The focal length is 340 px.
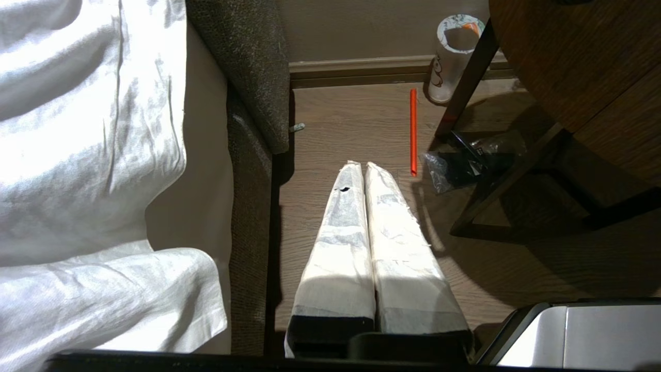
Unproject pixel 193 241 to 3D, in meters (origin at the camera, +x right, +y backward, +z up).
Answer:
(-0.121, -0.292, -0.045)

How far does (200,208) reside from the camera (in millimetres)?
322

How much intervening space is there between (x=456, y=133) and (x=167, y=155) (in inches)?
27.57

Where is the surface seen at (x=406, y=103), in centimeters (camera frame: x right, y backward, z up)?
(19.5, -83.9, 22.2)

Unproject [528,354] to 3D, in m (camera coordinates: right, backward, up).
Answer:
(0.234, -0.383, -0.192)

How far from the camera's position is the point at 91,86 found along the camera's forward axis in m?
0.17

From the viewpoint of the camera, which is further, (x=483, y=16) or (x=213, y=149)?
(x=483, y=16)

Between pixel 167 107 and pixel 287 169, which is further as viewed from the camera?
pixel 287 169

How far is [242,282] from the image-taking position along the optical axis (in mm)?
452

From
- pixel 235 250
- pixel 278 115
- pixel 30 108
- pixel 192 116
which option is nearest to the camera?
pixel 30 108

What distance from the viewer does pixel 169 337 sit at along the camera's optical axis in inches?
6.85

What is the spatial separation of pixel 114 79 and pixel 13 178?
0.258 feet

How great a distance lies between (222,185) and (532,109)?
76.3 cm

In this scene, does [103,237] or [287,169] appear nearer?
[103,237]

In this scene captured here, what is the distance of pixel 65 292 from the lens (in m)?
0.14

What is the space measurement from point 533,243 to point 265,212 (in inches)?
21.73

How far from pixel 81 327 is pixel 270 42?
1.647ft

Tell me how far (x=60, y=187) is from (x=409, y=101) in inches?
31.44

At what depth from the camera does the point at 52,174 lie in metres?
0.14

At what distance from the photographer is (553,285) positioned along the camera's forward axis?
0.65 meters

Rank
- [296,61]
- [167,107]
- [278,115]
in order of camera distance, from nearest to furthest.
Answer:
[167,107], [278,115], [296,61]

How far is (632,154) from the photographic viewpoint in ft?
0.80

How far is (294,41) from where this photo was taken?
2.411ft
